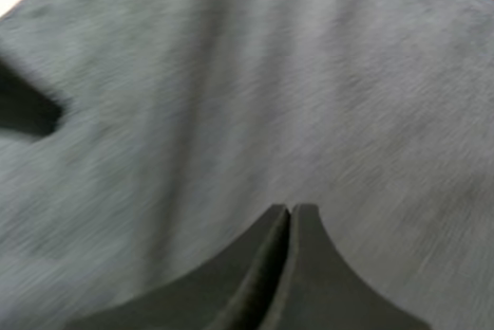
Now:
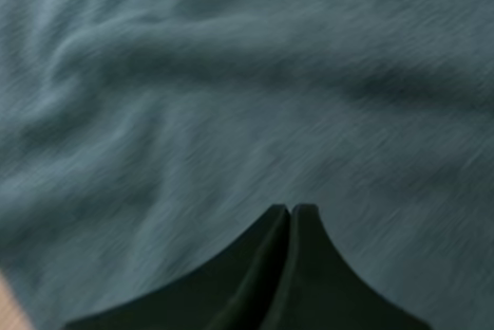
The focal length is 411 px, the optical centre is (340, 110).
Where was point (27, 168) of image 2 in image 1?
out of view
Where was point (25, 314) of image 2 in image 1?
out of view
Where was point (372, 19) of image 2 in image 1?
[333, 105]
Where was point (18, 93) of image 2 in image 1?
out of view
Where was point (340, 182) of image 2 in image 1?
hidden
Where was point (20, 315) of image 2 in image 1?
out of view
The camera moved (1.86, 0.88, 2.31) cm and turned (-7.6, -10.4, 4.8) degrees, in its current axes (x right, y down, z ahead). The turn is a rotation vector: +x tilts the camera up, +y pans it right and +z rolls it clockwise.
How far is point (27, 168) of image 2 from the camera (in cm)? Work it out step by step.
Match in image 1: out of view, so can't triangulate
Estimated depth ~ 23.3 cm
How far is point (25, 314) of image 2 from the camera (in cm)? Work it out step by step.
Match in image 1: out of view, so can't triangulate
Estimated depth ~ 21.8 cm
